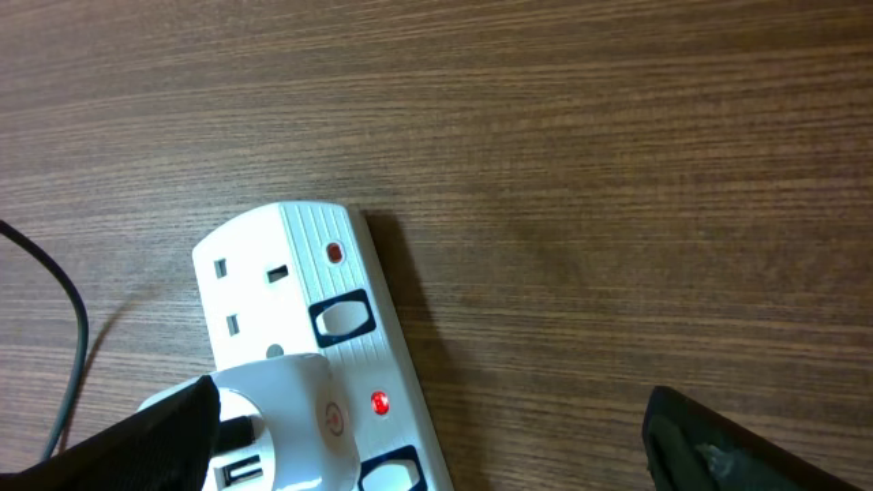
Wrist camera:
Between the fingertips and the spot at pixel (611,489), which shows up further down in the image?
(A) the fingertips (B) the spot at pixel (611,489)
(B) the spot at pixel (611,489)
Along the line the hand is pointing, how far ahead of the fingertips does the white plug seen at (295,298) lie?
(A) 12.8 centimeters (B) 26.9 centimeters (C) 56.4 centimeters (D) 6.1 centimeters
(D) 6.1 centimeters
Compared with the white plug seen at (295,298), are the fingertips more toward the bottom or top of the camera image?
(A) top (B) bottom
(B) bottom
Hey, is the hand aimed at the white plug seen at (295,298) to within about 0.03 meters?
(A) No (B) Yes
(A) No
